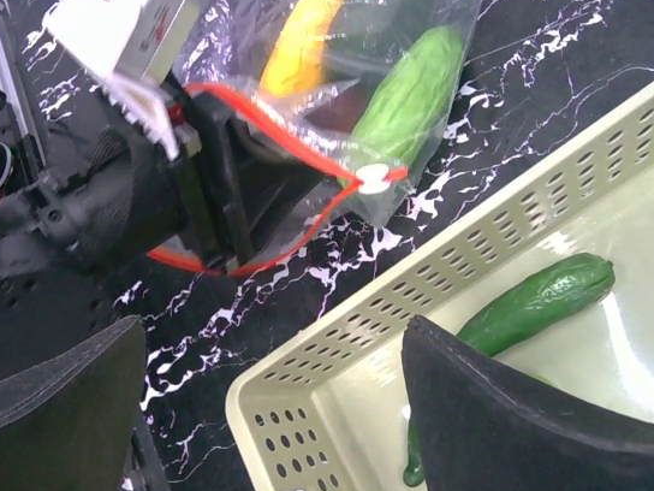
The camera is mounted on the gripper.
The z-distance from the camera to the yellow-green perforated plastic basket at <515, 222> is 11 in.
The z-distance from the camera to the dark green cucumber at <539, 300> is 11 in.
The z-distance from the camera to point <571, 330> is 12 in.
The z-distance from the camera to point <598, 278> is 11 in.
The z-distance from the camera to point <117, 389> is 5 in.
